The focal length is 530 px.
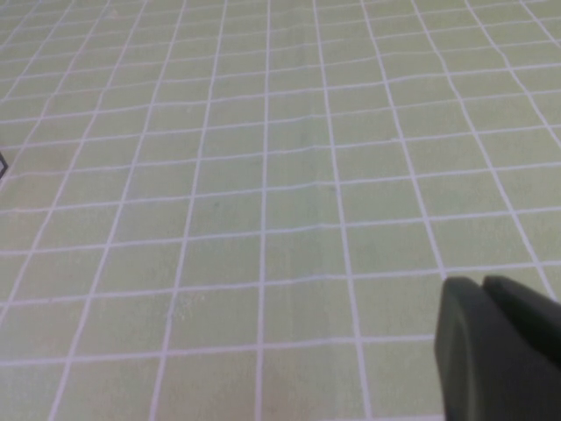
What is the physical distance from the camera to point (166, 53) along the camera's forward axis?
533 millimetres

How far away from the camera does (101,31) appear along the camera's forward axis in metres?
0.592

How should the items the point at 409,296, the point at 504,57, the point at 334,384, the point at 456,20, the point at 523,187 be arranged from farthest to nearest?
1. the point at 456,20
2. the point at 504,57
3. the point at 523,187
4. the point at 409,296
5. the point at 334,384

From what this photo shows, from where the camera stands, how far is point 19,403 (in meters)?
0.266

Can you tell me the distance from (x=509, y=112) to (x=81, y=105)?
0.354 m

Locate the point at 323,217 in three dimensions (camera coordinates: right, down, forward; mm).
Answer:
(28, -3, 334)

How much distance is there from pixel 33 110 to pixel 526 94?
0.414 m

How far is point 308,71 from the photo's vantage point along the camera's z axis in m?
0.469

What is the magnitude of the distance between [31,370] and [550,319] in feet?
0.865

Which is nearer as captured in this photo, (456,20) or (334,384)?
(334,384)

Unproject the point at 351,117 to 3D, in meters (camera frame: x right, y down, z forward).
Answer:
(0.056, -0.081, 0.410)

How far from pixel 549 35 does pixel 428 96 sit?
0.139 m

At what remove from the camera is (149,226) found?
1.142 ft

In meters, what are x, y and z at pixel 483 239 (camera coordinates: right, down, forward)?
(0.117, 0.010, 0.305)

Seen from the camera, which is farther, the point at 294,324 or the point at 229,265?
the point at 229,265

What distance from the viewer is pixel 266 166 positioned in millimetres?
378

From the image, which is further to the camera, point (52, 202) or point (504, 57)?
point (504, 57)

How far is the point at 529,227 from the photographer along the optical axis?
307mm

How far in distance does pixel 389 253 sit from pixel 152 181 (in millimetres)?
178

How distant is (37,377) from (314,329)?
5.68 inches

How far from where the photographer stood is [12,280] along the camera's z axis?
0.328 m

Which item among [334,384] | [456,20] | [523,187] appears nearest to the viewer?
[334,384]

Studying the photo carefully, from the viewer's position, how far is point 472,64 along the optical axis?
1.451 feet
